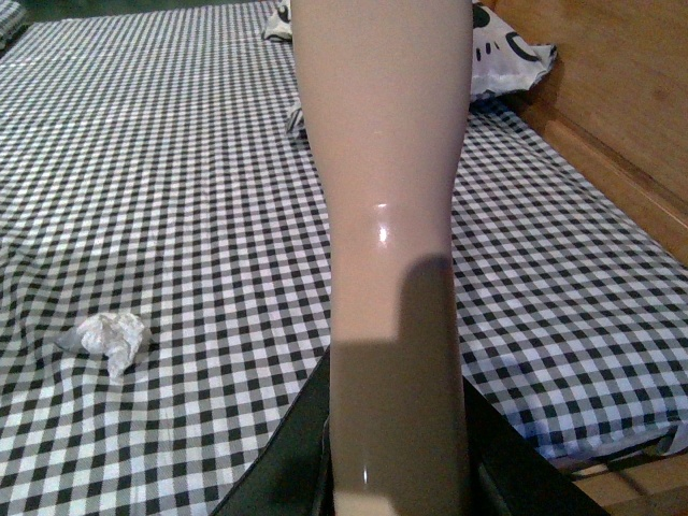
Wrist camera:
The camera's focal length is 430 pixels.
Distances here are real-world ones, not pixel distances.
The straight-line distance between point x=542, y=23 and point x=449, y=259 is 73.8 cm.
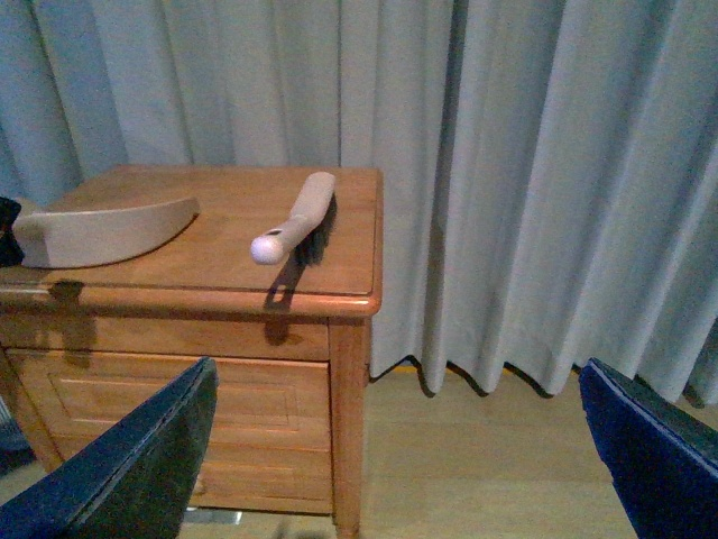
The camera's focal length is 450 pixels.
The straight-line distance between point x=413, y=177 and point x=160, y=189 is 41.9 cm.
